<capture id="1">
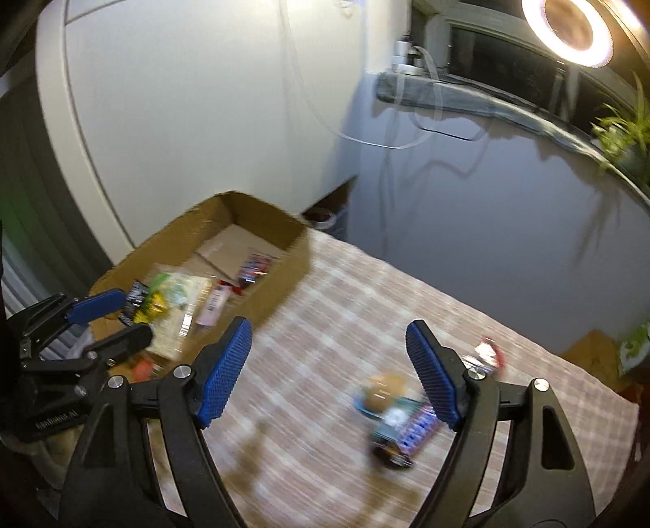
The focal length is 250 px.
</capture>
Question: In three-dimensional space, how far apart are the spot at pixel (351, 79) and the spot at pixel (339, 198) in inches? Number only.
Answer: 15.5

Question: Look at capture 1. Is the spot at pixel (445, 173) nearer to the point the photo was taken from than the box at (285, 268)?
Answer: no

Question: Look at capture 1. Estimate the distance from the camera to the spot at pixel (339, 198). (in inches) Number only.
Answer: 32.0

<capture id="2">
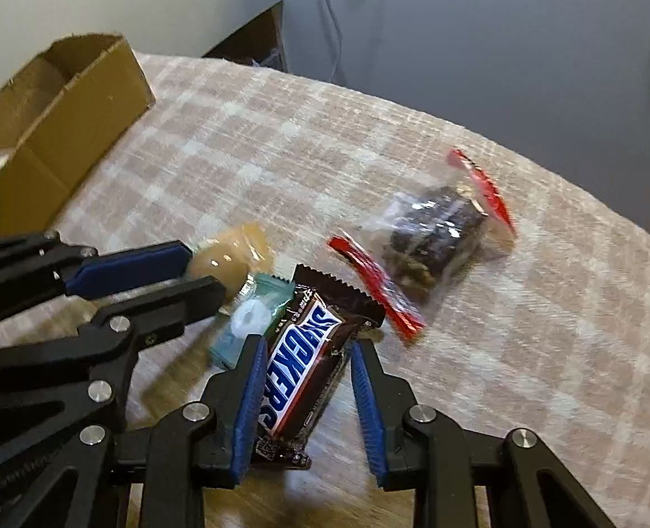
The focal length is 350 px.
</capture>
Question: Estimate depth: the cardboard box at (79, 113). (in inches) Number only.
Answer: 6.5

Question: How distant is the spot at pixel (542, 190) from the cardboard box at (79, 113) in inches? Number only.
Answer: 11.3

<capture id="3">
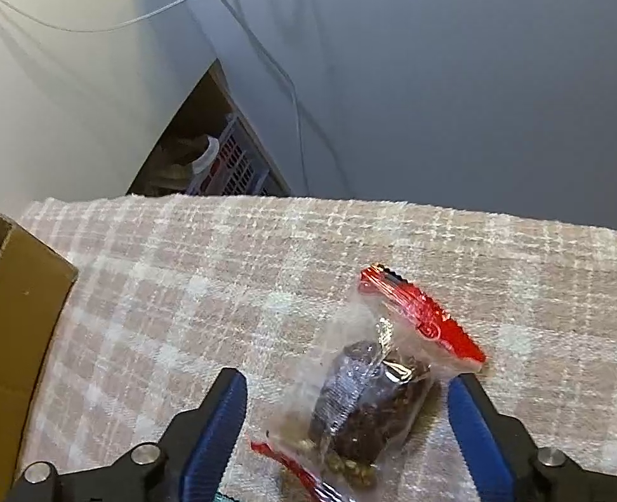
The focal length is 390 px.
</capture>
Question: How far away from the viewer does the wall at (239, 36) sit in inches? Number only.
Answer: 22.9

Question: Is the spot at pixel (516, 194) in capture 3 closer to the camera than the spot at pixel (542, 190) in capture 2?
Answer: no

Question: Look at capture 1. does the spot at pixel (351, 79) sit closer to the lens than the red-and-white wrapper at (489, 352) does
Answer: no

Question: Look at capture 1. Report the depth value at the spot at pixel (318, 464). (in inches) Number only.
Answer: 6.2

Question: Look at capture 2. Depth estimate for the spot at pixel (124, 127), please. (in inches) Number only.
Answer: 8.2

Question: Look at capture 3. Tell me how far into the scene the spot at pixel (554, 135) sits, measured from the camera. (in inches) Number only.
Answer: 20.5

